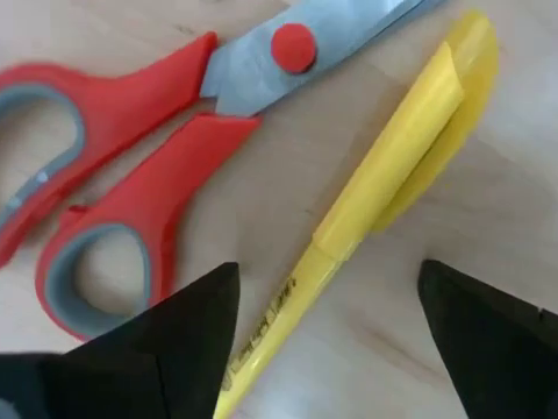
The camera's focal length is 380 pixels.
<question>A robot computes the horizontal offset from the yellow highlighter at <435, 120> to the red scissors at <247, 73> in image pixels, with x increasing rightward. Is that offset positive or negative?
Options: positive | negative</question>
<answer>negative</answer>
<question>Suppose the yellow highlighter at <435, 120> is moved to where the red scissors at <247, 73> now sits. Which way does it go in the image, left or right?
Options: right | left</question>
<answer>left</answer>
